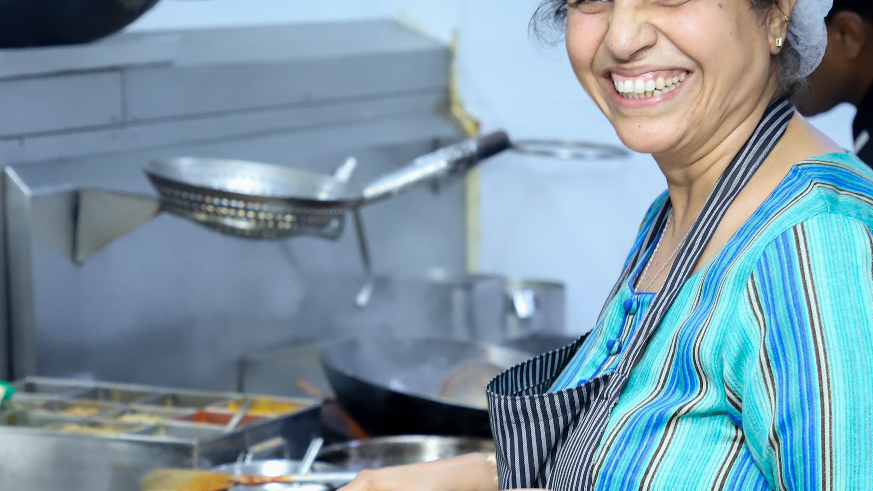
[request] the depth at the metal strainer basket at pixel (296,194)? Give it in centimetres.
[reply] Around 286.8 centimetres.
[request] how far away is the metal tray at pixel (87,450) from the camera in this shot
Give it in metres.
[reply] Around 2.721 metres.
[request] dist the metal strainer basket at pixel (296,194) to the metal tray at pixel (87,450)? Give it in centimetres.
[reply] Around 37.7 centimetres.
